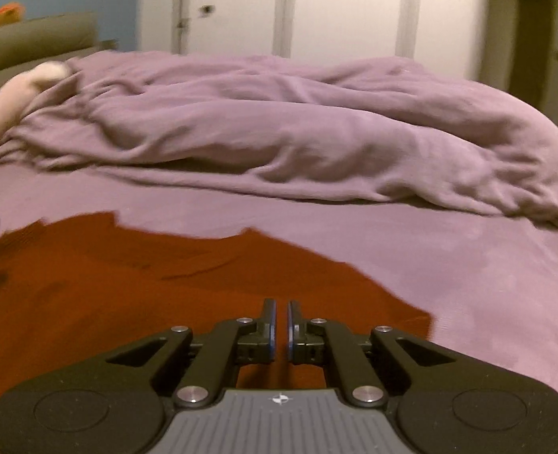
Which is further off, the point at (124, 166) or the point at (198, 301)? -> the point at (124, 166)
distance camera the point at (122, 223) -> 334 mm
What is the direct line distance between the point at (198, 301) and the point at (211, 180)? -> 221 mm
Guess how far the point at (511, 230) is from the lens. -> 347 mm
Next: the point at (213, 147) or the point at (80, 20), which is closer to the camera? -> the point at (213, 147)
